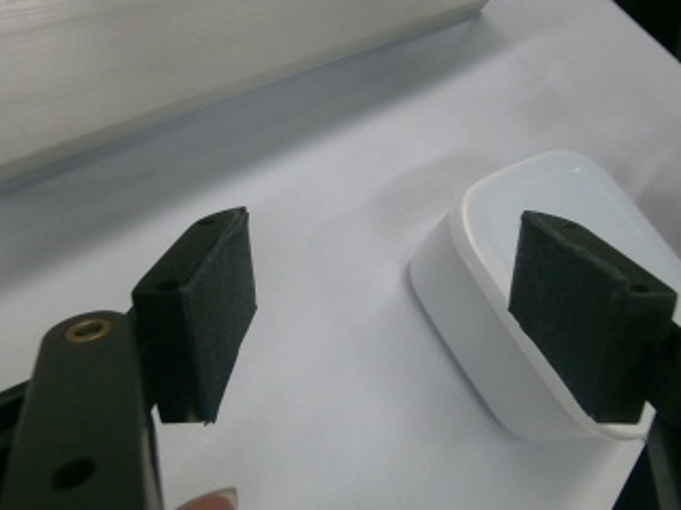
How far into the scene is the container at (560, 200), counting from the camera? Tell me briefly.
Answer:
It's 0.217 m away.
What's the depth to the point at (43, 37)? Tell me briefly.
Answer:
Close to 0.226 m.
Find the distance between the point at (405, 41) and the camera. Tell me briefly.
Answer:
Depth: 0.341 m.
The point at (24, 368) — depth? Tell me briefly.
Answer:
Somewhere near 0.174 m.
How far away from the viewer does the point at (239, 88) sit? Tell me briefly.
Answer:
The depth is 0.259 m.
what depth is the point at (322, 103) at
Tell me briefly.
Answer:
Somewhere near 0.284 m.
